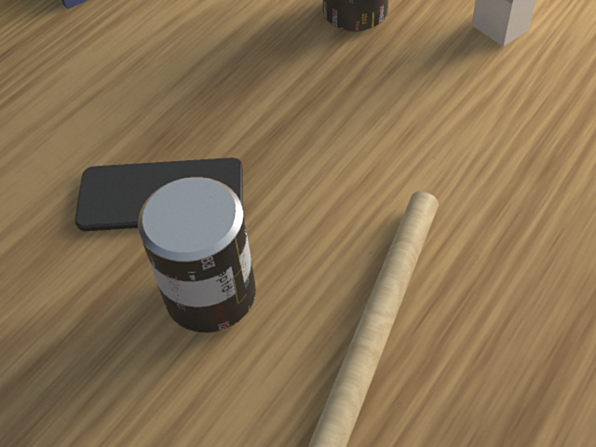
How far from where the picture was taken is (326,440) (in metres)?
0.539

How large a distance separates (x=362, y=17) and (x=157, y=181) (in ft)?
0.914

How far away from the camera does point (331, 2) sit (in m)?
0.806

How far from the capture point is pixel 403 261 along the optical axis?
625mm

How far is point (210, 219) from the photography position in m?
0.552

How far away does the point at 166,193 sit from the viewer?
568mm

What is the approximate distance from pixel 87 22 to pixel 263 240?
356mm

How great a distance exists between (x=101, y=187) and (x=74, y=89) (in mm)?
144

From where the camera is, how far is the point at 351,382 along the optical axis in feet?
1.851

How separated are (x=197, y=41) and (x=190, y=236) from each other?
1.156ft

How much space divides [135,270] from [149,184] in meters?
0.086

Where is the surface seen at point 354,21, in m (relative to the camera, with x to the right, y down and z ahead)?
(0.058, -0.209, 0.813)

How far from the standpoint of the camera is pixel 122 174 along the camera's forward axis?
0.715 metres

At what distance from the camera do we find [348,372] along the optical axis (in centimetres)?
56.9

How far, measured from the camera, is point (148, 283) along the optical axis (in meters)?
0.654

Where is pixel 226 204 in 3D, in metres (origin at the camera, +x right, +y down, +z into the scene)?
(-0.050, -0.014, 0.559)

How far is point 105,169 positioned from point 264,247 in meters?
0.168

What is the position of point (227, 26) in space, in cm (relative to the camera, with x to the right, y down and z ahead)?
(-7.5, -21.1, 84.4)
